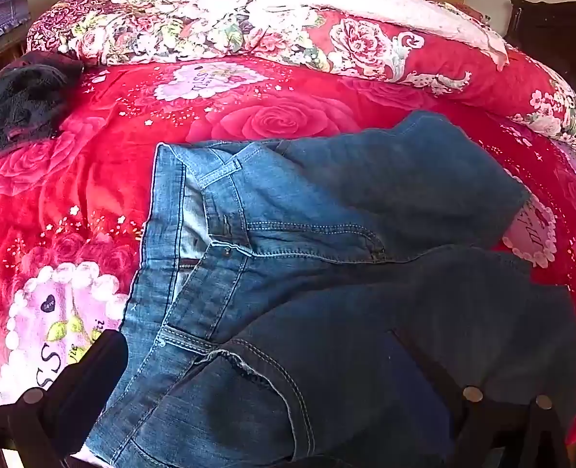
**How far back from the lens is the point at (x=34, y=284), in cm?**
22.4 centimetres

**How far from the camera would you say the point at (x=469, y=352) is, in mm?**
210 millimetres

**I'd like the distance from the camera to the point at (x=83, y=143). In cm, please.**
38.9 centimetres

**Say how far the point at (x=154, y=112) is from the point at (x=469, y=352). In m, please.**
0.546 metres

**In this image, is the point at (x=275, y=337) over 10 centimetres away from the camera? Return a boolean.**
True

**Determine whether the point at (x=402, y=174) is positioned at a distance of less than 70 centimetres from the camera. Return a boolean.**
True

